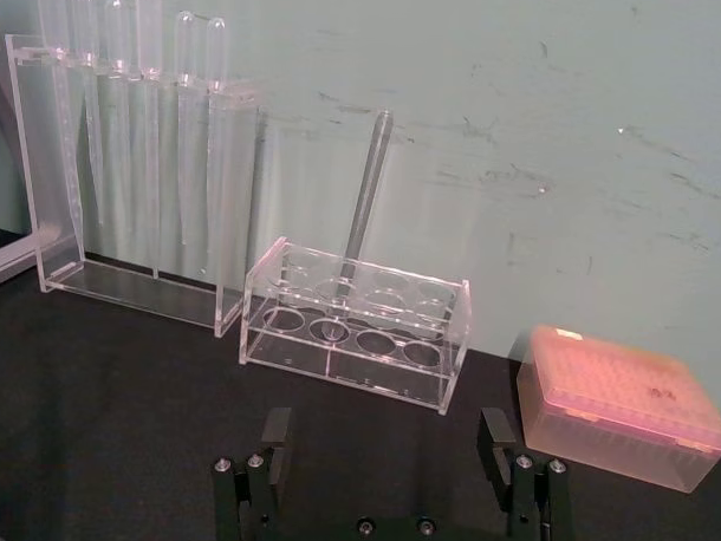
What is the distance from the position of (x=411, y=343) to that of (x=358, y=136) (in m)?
0.165

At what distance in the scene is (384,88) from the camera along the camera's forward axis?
33.5 cm

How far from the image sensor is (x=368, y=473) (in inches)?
10.80

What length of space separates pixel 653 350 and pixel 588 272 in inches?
3.65

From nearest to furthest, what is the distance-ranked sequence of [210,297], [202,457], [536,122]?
[202,457] → [536,122] → [210,297]

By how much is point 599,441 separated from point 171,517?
10.28 inches

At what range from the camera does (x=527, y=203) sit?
1.150 feet

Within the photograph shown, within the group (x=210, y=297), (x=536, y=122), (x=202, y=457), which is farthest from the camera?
(x=210, y=297)

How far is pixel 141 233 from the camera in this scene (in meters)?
0.425

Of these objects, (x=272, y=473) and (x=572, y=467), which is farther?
(x=572, y=467)

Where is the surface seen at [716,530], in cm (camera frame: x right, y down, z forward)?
(22.2, 16.2, 28.4)

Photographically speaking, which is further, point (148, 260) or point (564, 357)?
point (148, 260)

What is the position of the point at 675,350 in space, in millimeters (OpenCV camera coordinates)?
(260, 66, 377)

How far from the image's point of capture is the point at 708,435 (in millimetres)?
285

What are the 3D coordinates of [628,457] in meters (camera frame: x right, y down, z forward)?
(0.177, 0.124, 0.302)

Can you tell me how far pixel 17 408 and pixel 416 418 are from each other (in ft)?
0.807

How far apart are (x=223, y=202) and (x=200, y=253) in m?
0.073

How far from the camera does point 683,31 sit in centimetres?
28.7

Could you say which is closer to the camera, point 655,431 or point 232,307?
point 655,431

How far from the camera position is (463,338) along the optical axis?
31.8 centimetres

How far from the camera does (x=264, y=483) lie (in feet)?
0.424

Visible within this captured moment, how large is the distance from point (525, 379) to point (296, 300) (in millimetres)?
196

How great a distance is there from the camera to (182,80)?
308mm
